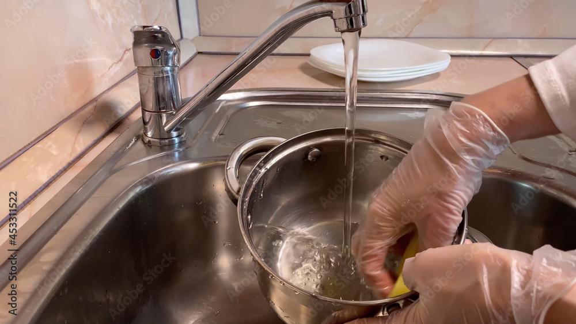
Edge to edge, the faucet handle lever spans 1.9 in.
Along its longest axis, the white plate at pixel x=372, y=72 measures 8.3 in.
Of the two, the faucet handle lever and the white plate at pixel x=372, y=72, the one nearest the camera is the faucet handle lever.
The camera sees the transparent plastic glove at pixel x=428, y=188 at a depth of 17.7 in.
